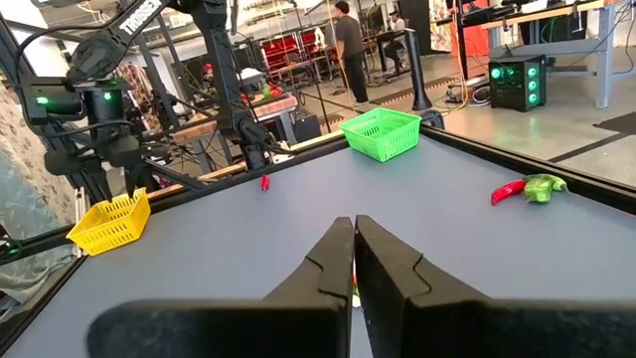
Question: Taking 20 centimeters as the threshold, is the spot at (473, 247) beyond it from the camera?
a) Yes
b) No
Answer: a)

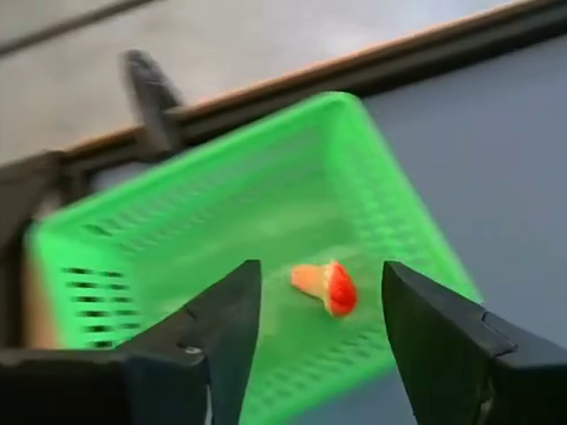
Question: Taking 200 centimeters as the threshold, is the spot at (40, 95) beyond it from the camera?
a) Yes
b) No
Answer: b)

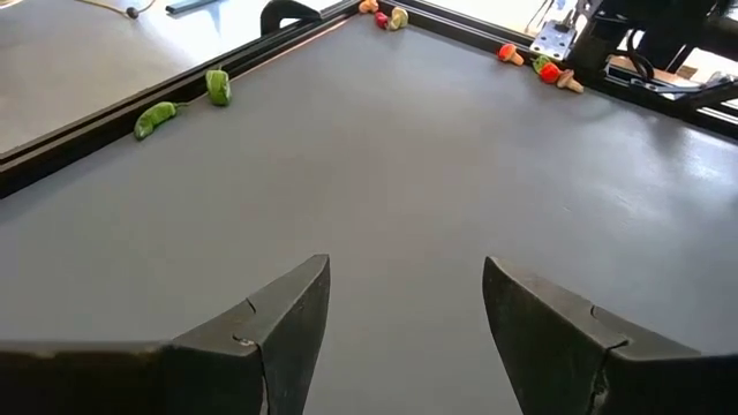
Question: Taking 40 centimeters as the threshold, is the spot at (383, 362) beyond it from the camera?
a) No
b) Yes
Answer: a)

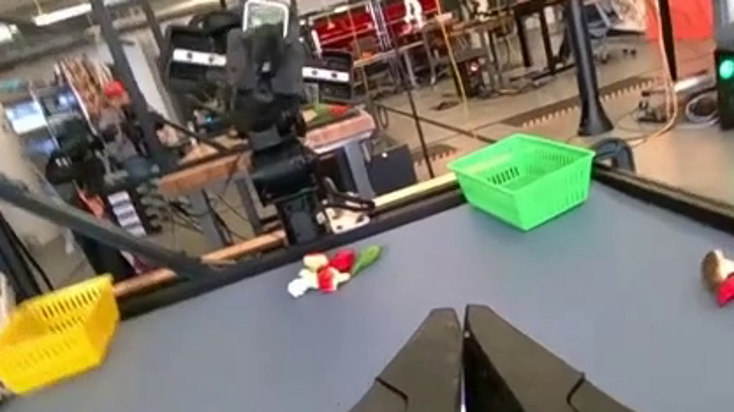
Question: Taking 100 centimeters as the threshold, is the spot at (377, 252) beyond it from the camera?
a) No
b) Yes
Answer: a)

